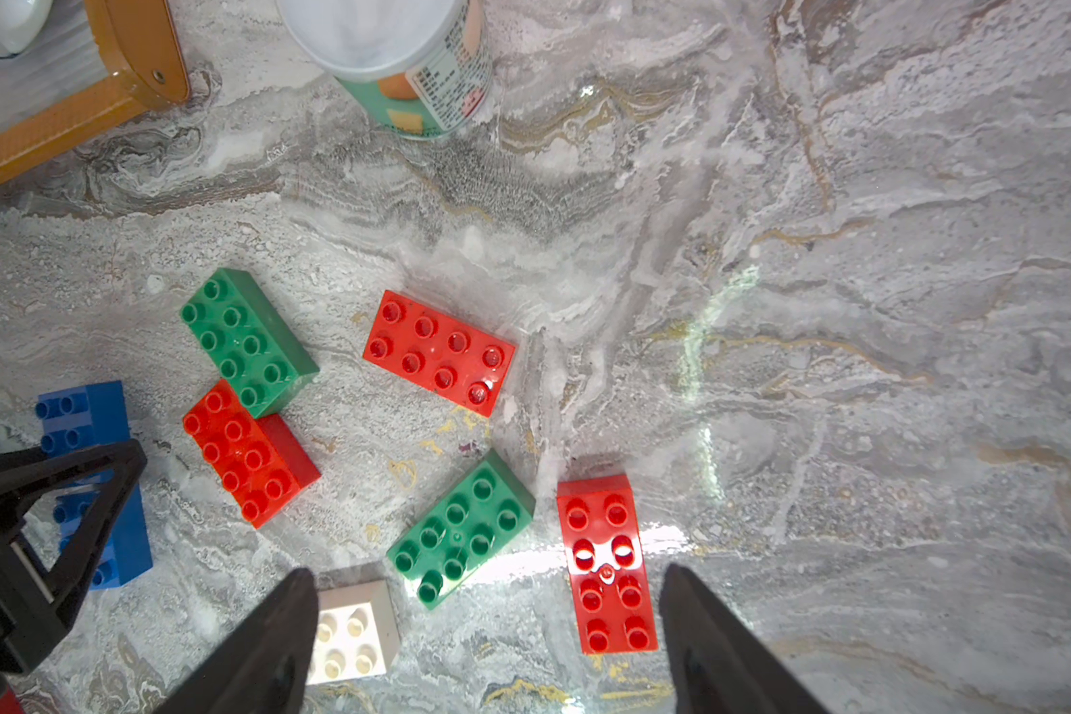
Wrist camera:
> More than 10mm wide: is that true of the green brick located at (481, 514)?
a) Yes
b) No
a
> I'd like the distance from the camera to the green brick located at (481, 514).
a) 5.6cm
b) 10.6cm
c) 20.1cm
c
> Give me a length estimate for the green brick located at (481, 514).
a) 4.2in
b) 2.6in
b
